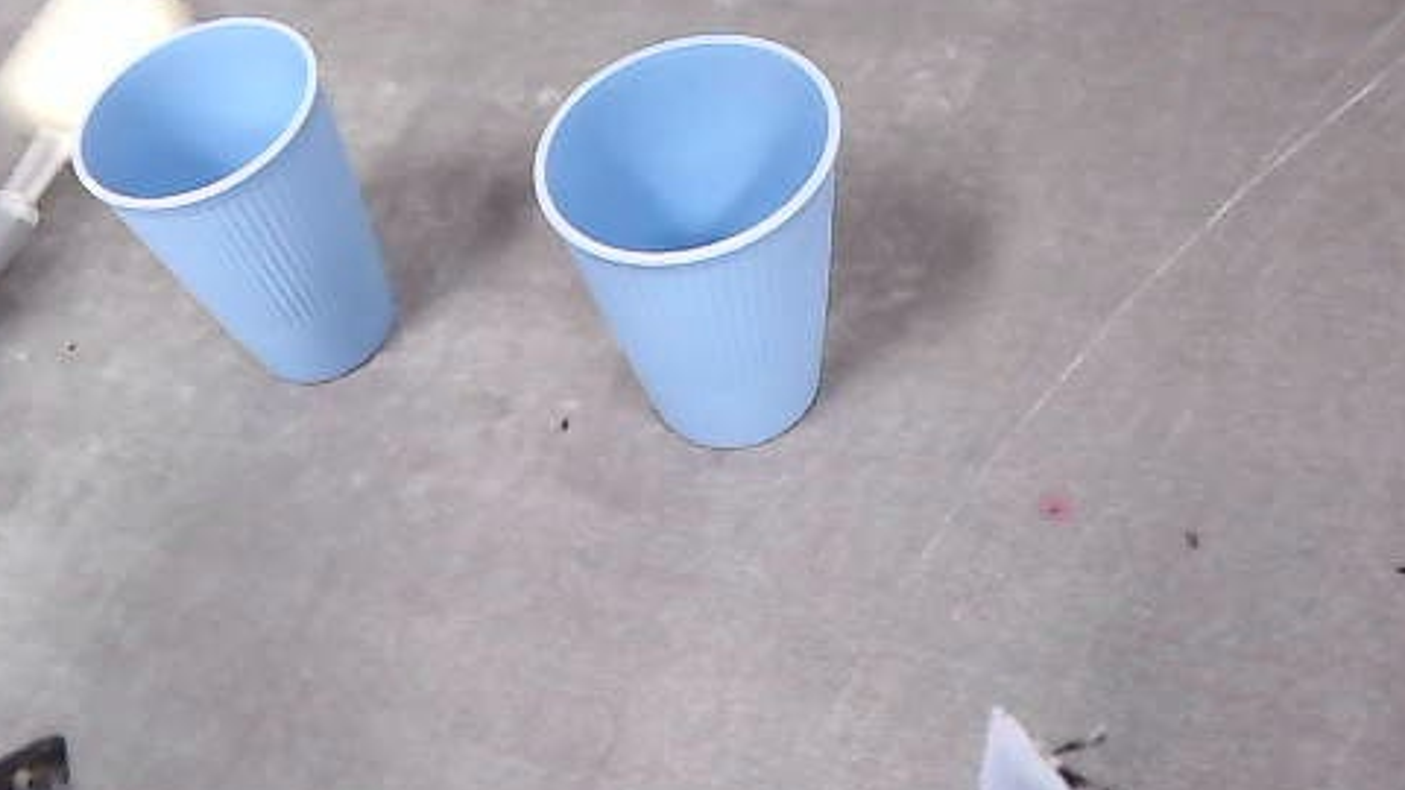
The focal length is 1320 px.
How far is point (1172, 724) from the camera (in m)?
0.345
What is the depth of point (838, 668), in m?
0.377
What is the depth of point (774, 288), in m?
0.354
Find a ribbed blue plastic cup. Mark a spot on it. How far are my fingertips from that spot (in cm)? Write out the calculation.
Where the fingertips would meet: at (546, 776), depth ≈ 13.4 cm
Ribbed blue plastic cup: at (689, 162), depth ≈ 40.2 cm
Forward = object depth − fingertip depth = 40.2 − 13.4 = 26.8 cm
Right of the fingertips ≈ 4.3 cm
Down from the fingertips ≈ -13.6 cm
Straight-line distance = √(forward² + right² + down²) = √(26.8² + 4.3² + (-13.6)²) = 30.4 cm
